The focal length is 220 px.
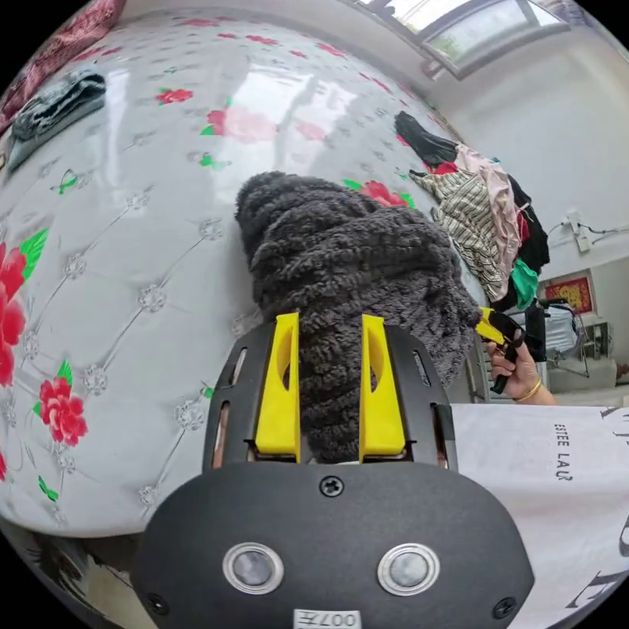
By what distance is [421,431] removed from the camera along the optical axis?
0.06m

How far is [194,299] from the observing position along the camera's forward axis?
243mm

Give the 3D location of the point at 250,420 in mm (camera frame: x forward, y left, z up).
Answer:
(69, 22, -36)

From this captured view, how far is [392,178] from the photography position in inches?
19.34

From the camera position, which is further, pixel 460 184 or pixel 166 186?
pixel 460 184

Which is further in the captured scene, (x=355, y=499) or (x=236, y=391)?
(x=236, y=391)

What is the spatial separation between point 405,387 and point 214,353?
0.736 feet

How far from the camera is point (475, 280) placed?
2.097 ft

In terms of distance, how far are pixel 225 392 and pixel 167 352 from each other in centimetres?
19.1

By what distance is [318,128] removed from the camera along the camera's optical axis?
0.41 meters

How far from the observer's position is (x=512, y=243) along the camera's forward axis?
0.57 meters

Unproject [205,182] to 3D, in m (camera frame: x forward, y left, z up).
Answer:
(0.275, 0.168, 0.197)

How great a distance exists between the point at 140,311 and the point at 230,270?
0.12m

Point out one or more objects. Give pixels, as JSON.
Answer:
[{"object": "floral bed", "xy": [116, 248]}, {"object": "gray fleece pants", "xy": [350, 263]}, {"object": "folded dark garment", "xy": [57, 102]}]

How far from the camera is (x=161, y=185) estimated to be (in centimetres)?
24.2

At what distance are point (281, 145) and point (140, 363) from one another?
1.420 feet

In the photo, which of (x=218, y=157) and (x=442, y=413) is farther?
(x=218, y=157)

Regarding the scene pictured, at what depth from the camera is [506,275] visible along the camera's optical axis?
0.62 m
